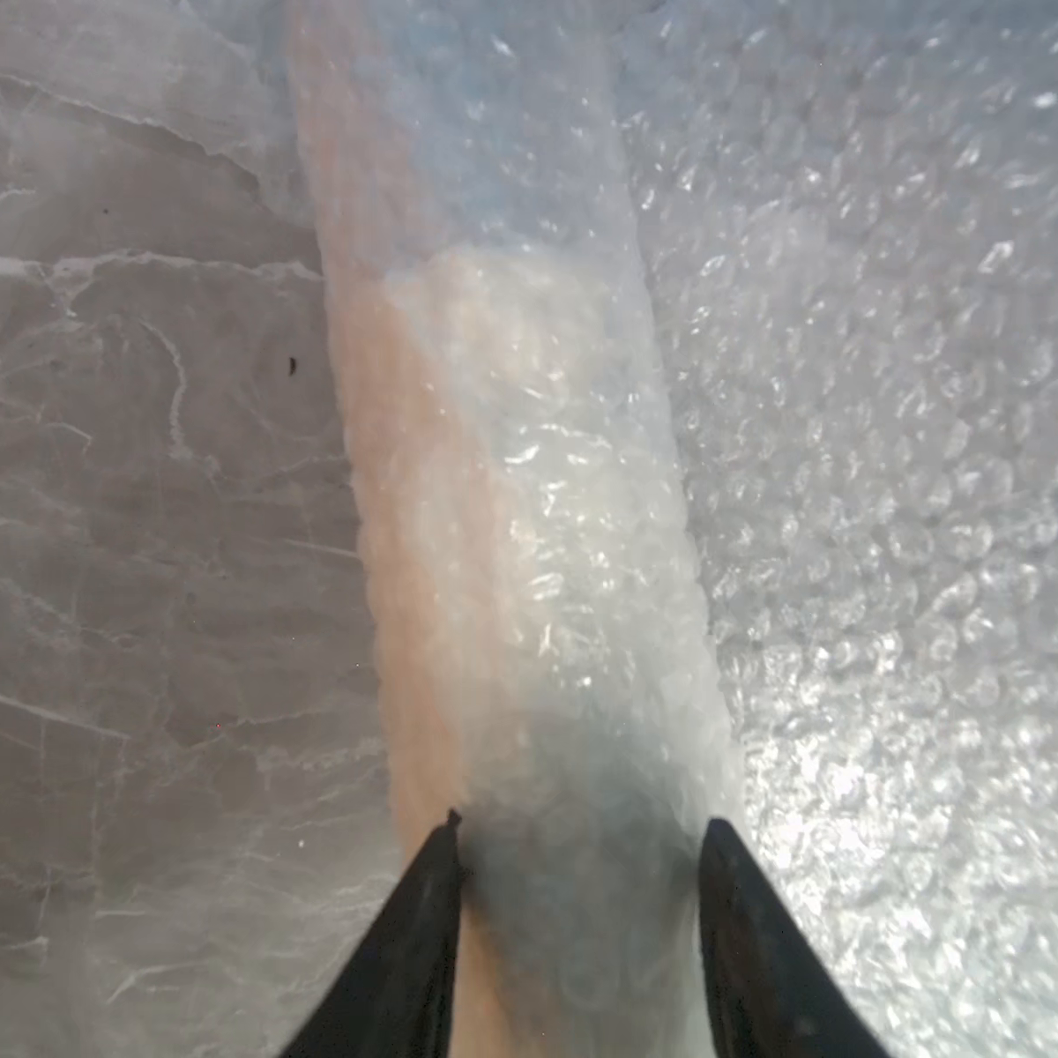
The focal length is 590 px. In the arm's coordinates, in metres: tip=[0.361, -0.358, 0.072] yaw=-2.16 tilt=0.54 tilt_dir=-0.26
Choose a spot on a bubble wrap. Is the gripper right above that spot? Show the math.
Bubble wrap: pixel (1046, 255)
Where the gripper would land: (630, 745)
Gap right in the image ≈ 0.093 m
Gap up in the image ≈ 0.107 m
Image right, in the arm's axes = (cos(yaw), sin(yaw)) = (cos(-2.16), sin(-2.16)) = (-0.556, -0.831)
Image up, in the arm's axes = (-sin(yaw), cos(yaw)) = (0.831, -0.556)
Move = gap right * image right + gap up * image up = 0.093 * (-0.556, -0.831) + 0.107 * (0.831, -0.556) = (0.037, -0.137) m
Target = tip + move = (0.361, -0.358) + (0.037, -0.137) = (0.398, -0.495) m
Length of the move = sqrt(0.037^2 + (-0.137)^2) = 0.142 m
Lined up (within 0.02 m)? 0.142 >= 0.02, so no
